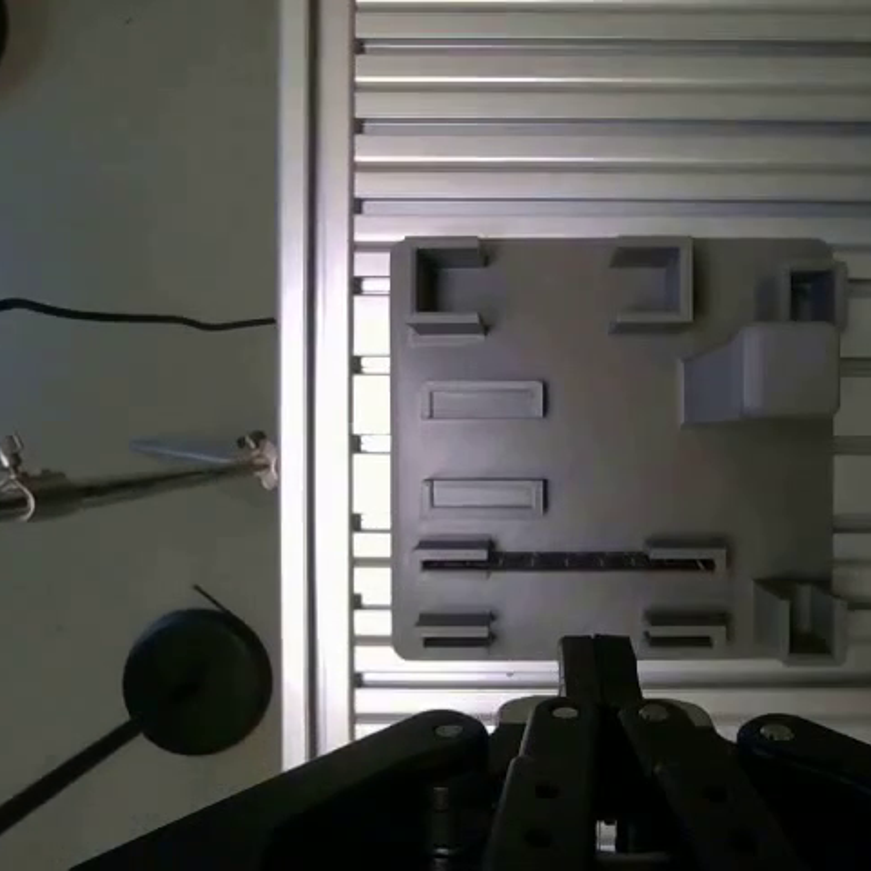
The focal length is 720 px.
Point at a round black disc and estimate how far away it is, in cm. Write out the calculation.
Pixel: (198, 675)
Edges: (197, 610), (197, 753)
Apparent span = 753 - 610 = 143 px
True span ≈ 22.9 cm
Distance = focal length · true span / apparent span = 720 · 22.9 / 143 = 115.3 cm
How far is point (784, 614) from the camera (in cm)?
31.6
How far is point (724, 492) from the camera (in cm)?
35.0
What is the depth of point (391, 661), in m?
0.361
